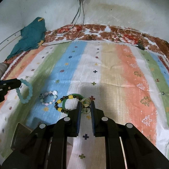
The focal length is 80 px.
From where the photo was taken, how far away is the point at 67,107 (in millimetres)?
228

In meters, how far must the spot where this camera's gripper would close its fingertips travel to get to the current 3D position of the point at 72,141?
0.12

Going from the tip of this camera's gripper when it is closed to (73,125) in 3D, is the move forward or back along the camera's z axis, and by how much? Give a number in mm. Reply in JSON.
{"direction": "back", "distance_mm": 57}

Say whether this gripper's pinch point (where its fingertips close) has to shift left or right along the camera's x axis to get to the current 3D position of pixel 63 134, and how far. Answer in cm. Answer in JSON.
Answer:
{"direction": "left", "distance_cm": 2.3}

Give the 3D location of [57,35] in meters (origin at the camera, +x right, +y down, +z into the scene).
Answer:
(-0.268, -0.476, 0.654)

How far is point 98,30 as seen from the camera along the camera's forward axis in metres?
0.63

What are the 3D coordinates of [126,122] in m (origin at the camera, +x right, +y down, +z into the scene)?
(0.118, 0.106, 0.183)

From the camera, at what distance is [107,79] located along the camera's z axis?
11.11 inches

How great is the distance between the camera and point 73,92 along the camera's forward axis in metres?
0.26

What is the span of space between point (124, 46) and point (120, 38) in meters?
0.14

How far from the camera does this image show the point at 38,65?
0.38 metres

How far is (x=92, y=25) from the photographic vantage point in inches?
25.75

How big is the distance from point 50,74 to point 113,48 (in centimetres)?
39.4

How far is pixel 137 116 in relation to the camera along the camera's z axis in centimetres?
18.7

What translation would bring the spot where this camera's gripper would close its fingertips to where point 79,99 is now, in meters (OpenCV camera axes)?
(-0.020, 0.009, 0.109)

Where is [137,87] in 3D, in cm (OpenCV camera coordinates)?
(19.4, 1.1, 24.9)

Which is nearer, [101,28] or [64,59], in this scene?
[64,59]

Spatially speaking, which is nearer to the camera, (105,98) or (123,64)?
(105,98)

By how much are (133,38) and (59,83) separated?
0.71 metres

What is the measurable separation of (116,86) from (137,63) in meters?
0.22

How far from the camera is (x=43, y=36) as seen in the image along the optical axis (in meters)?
0.66

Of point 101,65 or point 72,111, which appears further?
point 101,65

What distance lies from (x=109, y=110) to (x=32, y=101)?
10.50 inches

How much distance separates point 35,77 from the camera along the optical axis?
0.33 meters

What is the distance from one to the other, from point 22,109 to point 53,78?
0.588 ft

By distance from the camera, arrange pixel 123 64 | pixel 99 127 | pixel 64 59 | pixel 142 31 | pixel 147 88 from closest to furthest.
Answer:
pixel 99 127 → pixel 147 88 → pixel 123 64 → pixel 64 59 → pixel 142 31

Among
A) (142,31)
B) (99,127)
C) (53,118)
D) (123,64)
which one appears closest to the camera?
(99,127)
